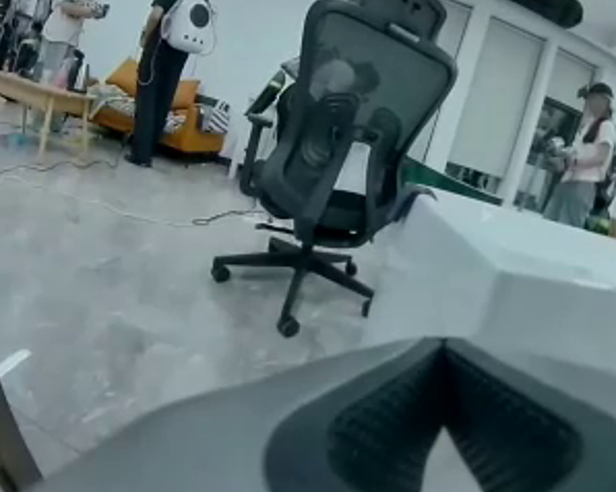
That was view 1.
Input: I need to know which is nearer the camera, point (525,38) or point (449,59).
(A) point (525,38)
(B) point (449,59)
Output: (B)
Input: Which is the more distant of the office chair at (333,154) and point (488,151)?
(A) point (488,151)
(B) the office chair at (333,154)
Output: (A)
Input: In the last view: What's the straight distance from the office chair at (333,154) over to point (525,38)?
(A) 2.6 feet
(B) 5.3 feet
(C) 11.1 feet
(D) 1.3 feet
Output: (C)
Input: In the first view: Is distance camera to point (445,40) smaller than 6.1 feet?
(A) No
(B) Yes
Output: (A)
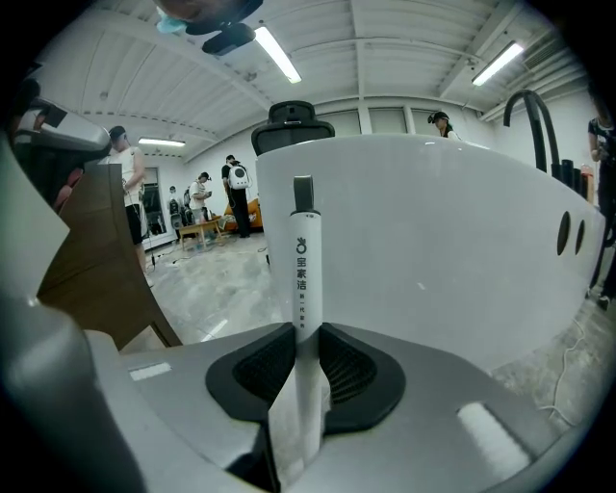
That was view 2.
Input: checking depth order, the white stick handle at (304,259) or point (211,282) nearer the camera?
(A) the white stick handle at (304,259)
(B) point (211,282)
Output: (A)
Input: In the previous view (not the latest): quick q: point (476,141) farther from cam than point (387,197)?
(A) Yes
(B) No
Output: (A)
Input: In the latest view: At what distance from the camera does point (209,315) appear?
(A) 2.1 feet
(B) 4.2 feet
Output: (A)
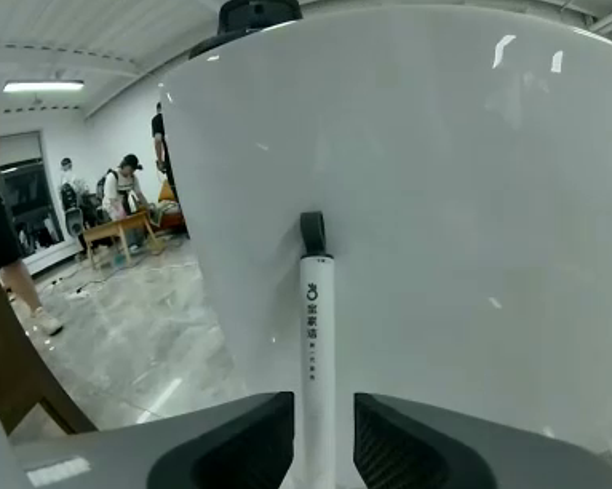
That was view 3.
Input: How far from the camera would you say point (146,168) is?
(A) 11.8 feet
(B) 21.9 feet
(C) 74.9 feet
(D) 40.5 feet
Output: (A)
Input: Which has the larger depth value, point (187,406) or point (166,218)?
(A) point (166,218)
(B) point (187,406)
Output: (A)
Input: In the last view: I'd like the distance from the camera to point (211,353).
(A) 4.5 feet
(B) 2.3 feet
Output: (B)
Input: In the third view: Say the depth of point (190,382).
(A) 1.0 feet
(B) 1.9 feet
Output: (B)
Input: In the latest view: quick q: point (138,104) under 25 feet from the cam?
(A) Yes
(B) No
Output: (A)
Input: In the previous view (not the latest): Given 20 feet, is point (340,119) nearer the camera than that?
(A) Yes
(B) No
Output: (A)
